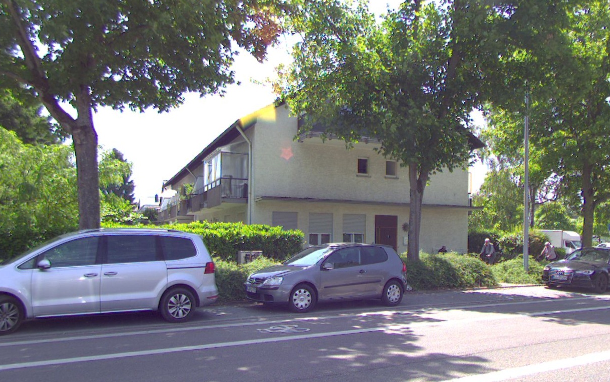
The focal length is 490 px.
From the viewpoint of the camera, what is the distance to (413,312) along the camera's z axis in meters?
10.2

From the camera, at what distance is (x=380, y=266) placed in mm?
11769

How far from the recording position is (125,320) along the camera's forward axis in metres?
8.89

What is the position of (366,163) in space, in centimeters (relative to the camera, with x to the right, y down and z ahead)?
(305, -128, 2471)

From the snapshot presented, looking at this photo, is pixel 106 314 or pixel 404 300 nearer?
pixel 106 314

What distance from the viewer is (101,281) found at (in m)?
8.51

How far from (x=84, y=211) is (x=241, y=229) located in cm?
651

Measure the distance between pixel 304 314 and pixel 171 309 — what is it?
102 inches

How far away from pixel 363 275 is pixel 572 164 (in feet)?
53.7

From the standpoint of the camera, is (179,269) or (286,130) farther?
(286,130)

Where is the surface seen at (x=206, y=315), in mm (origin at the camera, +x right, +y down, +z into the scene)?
(-1924, 2335, 9388)

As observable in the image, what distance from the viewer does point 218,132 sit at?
83.0 ft

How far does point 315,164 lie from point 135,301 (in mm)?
15601

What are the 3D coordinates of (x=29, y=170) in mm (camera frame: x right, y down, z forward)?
(-7685, -553, 13692)

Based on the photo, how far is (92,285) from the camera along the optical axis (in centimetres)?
840

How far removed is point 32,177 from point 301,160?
12052mm

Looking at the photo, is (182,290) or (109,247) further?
(182,290)

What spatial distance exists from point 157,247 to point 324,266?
3.73 metres

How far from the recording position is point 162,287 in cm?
923

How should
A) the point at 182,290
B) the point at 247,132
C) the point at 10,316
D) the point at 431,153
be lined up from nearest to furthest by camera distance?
the point at 10,316 < the point at 182,290 < the point at 431,153 < the point at 247,132

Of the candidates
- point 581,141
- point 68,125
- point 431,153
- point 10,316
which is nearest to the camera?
point 10,316

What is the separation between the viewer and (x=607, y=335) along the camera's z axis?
7298 millimetres

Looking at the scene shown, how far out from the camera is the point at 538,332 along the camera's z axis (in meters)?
7.57
